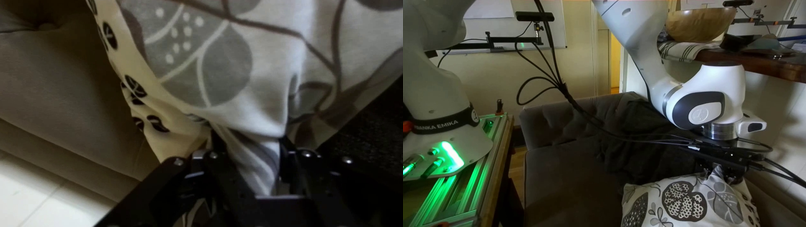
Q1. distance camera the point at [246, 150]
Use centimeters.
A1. 12.7

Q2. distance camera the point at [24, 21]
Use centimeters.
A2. 25.9

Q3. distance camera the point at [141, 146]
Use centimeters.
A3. 24.2

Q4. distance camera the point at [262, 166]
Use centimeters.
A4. 12.8

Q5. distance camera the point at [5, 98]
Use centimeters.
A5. 23.0

